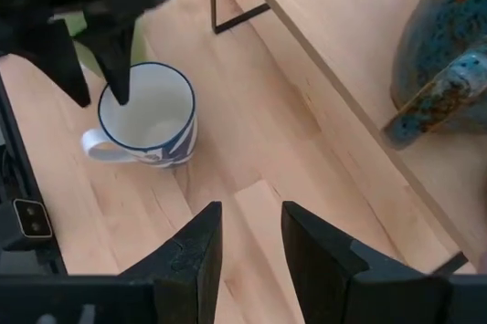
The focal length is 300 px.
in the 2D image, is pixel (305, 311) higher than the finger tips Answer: No.
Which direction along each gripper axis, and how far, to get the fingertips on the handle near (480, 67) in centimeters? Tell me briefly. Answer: 8.2 cm right, 5.1 cm up and 1.6 cm forward, gripper frame.
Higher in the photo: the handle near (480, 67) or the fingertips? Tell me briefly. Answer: In the photo, the handle near (480, 67) appears higher than the fingertips.
